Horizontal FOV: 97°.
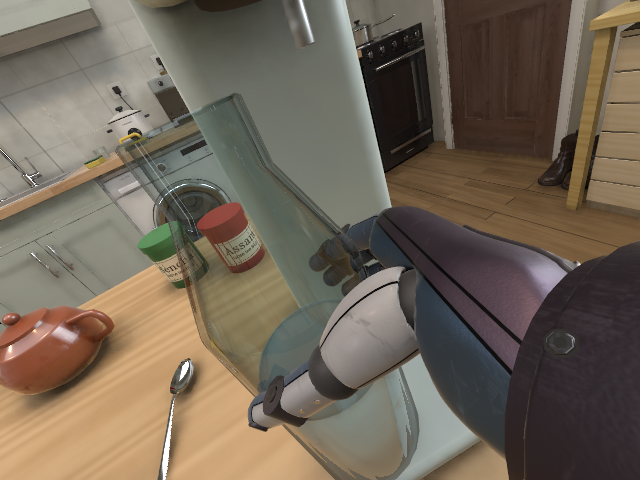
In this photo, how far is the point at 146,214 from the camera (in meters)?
1.619

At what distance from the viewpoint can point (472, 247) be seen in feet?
0.218

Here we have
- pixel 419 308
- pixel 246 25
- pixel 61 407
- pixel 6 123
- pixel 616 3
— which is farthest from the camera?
pixel 6 123

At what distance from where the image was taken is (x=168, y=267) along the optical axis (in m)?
0.479

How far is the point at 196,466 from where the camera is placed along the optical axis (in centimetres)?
25.6

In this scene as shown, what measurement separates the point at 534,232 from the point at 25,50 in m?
2.815

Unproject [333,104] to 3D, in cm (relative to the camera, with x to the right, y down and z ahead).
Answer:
(0.9, -9.2, 19.1)

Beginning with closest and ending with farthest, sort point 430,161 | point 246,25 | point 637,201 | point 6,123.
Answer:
point 246,25 → point 637,201 → point 6,123 → point 430,161

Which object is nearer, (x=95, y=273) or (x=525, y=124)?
(x=95, y=273)

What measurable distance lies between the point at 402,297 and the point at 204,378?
33.5 cm

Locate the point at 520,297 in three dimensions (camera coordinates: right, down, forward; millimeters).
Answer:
(37, 11, 52)

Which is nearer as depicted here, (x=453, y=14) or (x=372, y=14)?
(x=453, y=14)

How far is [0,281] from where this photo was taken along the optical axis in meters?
1.401

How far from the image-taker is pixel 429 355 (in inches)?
2.52

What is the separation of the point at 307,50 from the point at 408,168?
2.297 m

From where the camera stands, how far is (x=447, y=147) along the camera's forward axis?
2.343 meters

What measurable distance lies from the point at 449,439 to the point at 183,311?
399 mm

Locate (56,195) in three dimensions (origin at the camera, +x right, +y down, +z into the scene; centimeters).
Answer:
(-128.5, -21.7, 137.9)

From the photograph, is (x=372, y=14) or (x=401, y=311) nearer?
(x=401, y=311)

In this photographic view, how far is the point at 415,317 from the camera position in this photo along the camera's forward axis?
0.069 metres

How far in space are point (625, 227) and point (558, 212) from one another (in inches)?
9.49

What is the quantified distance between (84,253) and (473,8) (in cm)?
261.4

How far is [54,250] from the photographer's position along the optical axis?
4.765 ft
